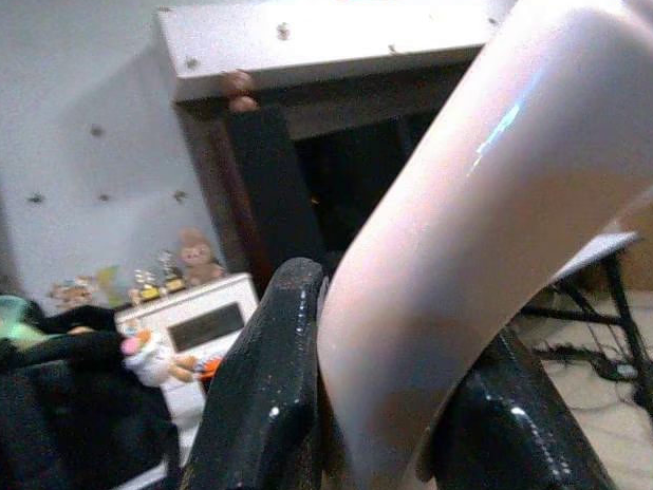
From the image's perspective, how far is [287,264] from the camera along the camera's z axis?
0.285ft

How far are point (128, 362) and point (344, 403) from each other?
0.724m

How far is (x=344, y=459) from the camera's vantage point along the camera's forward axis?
64 mm

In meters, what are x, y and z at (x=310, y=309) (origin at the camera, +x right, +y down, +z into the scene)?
(-0.003, 0.010, 0.066)

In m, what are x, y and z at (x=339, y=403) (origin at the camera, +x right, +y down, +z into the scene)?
(0.002, 0.023, 0.063)

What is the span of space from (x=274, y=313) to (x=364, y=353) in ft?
0.048

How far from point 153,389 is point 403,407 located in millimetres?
756

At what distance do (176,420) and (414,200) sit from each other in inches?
32.22

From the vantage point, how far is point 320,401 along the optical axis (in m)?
0.065

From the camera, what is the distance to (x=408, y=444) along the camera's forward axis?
63mm

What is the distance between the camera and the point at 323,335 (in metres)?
0.066

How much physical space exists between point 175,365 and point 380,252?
2.561 feet

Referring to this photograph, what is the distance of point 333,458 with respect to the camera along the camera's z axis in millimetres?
65

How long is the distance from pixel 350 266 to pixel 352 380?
0.65 inches

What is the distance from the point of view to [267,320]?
0.208 feet

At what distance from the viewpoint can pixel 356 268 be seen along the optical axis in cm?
6.3

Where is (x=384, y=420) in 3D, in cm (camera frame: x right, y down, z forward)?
(0.8, 2.5, 6.2)

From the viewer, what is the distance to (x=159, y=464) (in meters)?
0.669
